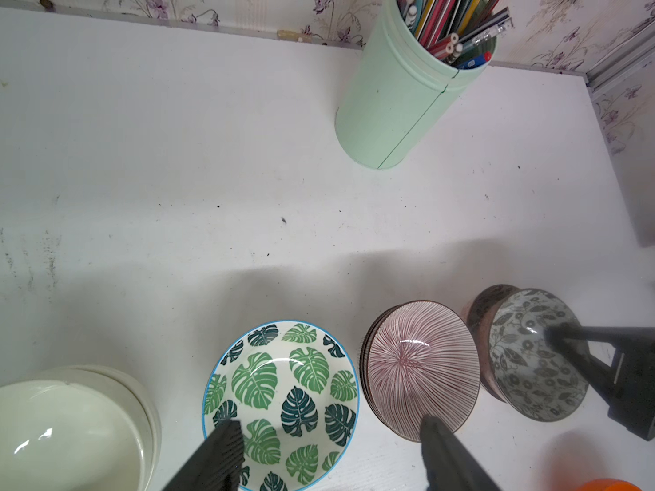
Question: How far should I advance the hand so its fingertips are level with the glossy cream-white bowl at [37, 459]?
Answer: About 6.3cm.

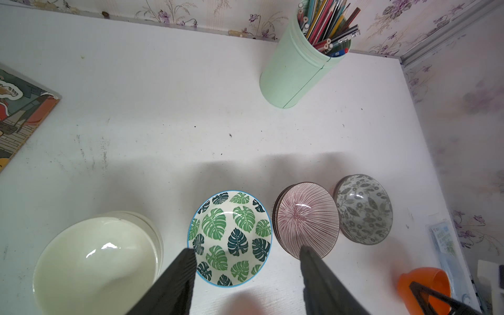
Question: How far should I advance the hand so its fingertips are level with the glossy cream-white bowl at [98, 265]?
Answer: About 7.8cm.

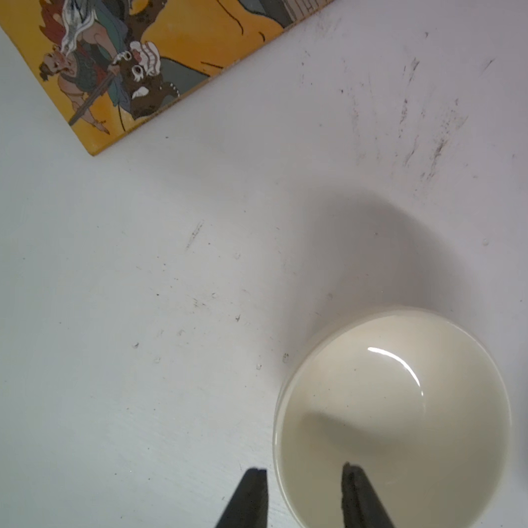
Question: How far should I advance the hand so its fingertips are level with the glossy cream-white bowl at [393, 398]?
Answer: About 9.0cm.

